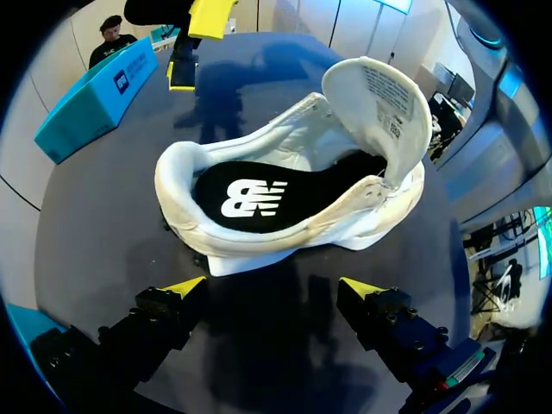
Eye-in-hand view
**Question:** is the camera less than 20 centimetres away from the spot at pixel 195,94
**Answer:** No.

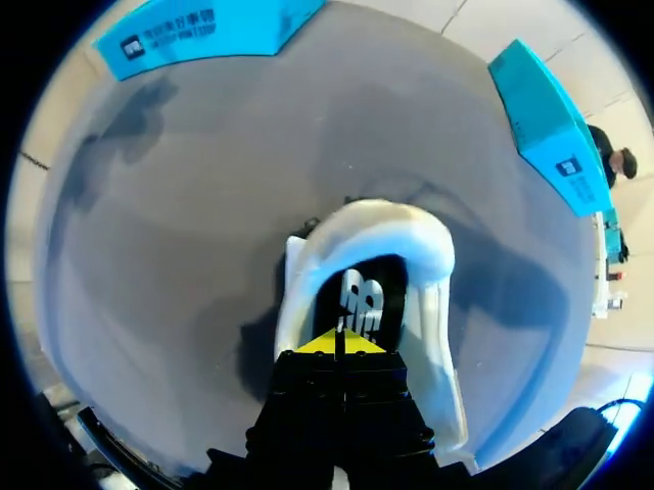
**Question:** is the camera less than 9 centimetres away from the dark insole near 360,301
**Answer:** No.

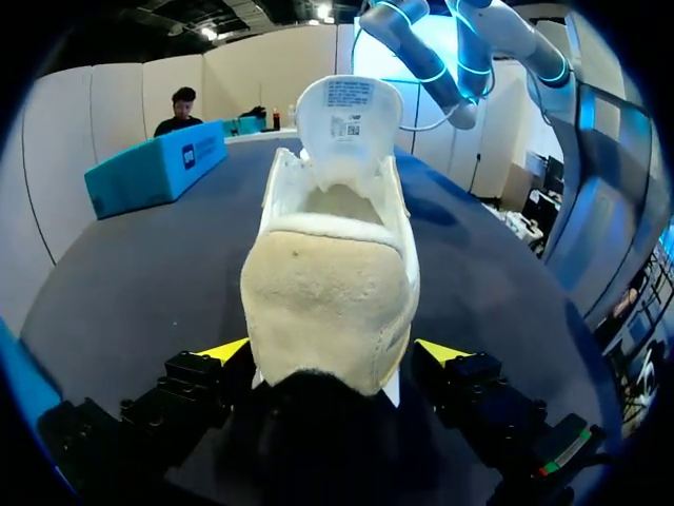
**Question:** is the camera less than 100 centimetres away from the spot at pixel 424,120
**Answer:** No.

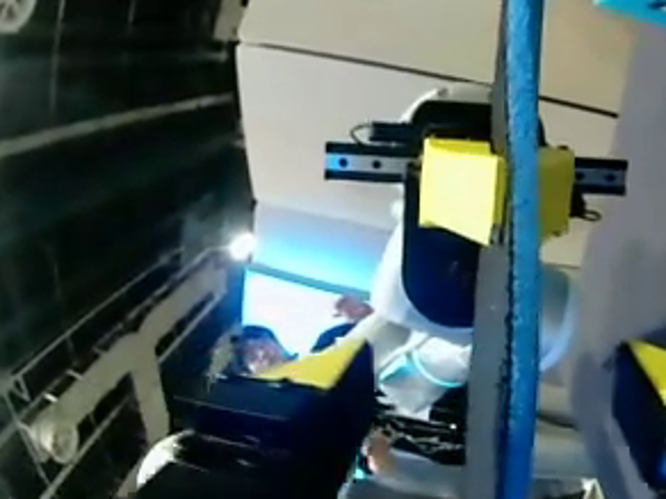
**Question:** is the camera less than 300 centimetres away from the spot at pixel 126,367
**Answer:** No.

